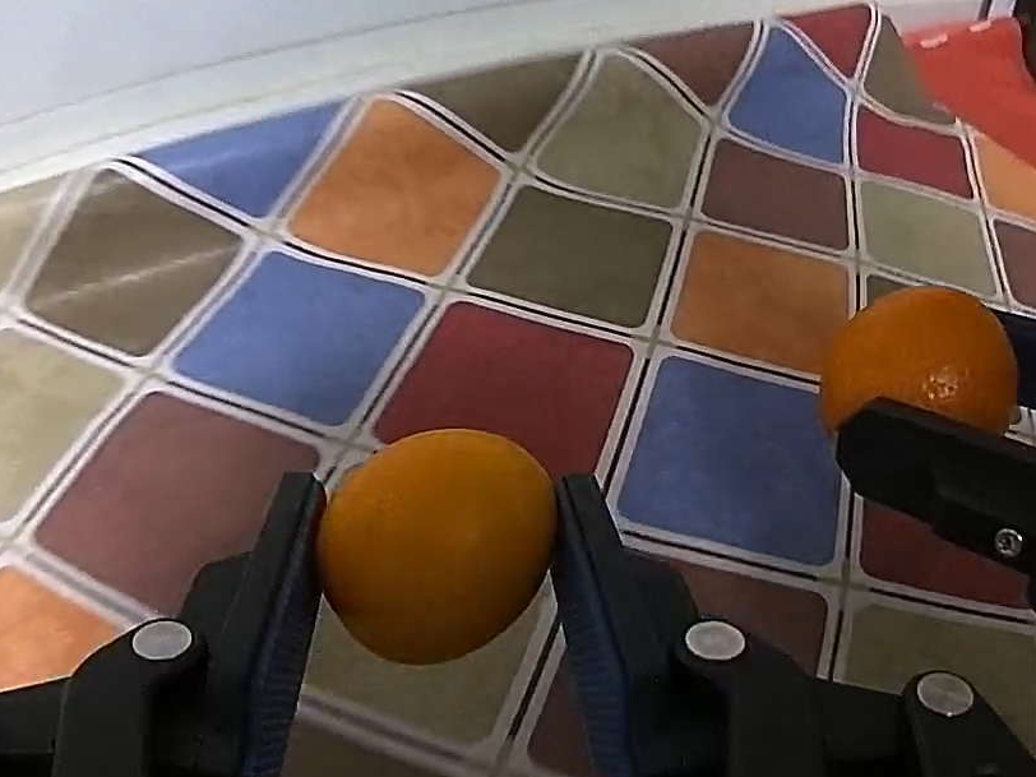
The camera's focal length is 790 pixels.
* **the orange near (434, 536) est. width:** 36 mm
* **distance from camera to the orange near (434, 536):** 97 mm
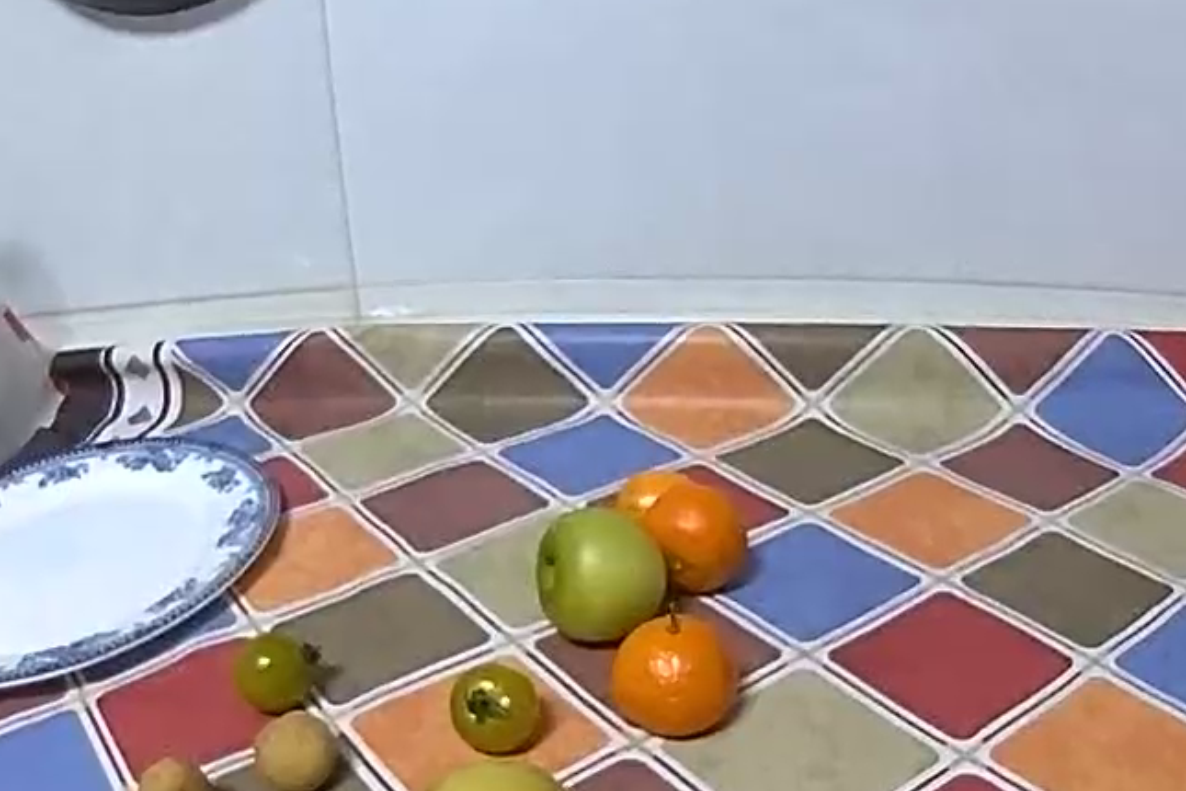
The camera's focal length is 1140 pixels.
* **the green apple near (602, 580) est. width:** 47 mm
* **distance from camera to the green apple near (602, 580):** 406 mm
